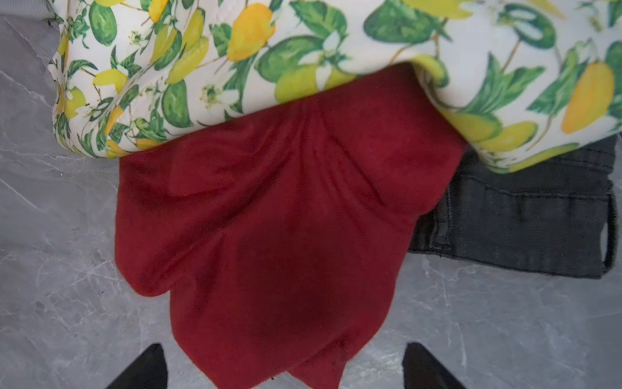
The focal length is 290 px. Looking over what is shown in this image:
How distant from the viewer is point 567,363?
0.223 meters

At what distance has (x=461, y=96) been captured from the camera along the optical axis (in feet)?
0.296

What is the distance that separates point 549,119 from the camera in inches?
4.11

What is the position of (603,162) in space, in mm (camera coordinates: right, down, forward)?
(187, -19, 206)

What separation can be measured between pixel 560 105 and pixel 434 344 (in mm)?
172

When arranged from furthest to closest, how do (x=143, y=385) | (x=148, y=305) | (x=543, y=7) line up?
(x=148, y=305), (x=543, y=7), (x=143, y=385)

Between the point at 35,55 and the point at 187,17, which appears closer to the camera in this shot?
the point at 187,17

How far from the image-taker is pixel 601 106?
10.9 centimetres

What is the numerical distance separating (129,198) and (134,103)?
2.24 inches

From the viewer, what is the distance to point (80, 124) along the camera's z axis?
16.8cm

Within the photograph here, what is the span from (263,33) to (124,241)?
0.123 metres

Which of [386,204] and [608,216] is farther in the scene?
[608,216]

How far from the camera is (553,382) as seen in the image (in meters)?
0.219

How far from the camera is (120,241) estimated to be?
0.489 feet

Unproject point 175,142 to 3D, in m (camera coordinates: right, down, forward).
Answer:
(-0.074, -0.027, 0.152)

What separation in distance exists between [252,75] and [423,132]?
8.6cm

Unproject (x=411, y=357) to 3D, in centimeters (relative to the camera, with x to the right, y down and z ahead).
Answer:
(3.0, 4.7, 9.3)

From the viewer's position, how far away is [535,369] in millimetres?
220

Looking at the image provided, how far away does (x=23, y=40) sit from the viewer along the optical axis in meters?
0.253

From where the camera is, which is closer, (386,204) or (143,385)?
(143,385)

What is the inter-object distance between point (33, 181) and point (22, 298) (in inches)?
3.45

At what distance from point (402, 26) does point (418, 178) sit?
0.074m

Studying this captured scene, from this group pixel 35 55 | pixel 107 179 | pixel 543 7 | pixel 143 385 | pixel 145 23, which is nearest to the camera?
pixel 143 385
